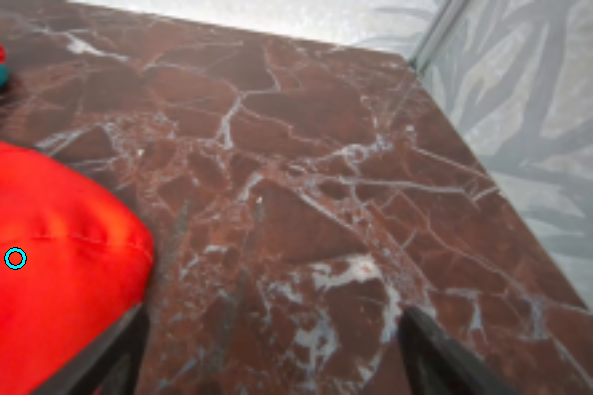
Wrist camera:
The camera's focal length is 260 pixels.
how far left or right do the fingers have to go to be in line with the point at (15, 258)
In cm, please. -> Left 12.3 cm.
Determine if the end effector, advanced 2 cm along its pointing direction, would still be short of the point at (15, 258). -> Yes.
